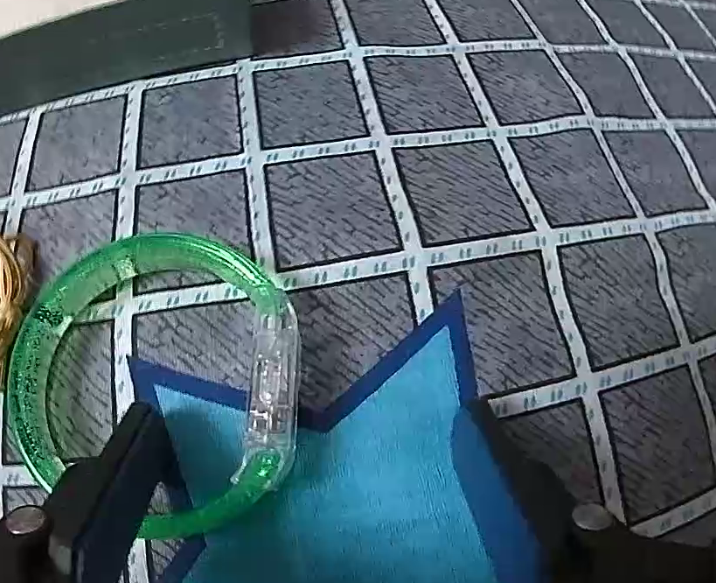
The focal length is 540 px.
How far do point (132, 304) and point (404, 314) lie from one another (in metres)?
0.072

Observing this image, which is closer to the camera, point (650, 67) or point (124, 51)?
point (124, 51)

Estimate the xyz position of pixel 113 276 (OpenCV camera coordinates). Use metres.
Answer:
(-0.066, -0.004, 0.134)

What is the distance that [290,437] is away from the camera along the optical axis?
0.392 ft

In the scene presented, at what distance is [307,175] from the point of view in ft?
0.513

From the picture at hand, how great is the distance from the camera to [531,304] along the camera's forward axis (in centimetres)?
14.4

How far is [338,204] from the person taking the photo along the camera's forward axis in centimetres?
15.2

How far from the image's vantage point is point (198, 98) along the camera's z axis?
16.8 centimetres

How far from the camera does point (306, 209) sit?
5.95 inches

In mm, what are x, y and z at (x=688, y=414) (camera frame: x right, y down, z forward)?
(96, 36, 132)

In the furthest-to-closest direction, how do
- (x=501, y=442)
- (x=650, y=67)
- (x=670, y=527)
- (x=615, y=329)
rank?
(x=650, y=67), (x=615, y=329), (x=670, y=527), (x=501, y=442)

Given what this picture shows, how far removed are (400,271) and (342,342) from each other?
26 millimetres

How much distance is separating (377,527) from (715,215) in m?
0.156

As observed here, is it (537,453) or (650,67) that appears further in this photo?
(650,67)

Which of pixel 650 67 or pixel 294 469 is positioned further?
pixel 650 67

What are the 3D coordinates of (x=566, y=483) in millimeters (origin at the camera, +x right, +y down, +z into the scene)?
(54, 48, 123)

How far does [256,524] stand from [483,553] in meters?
0.054

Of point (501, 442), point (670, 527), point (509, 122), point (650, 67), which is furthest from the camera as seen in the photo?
point (650, 67)

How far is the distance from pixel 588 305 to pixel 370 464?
0.076 metres

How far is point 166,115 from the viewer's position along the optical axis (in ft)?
0.537

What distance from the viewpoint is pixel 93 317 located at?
0.133m

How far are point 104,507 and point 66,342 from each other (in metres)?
0.069

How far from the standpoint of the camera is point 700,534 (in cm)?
11.7
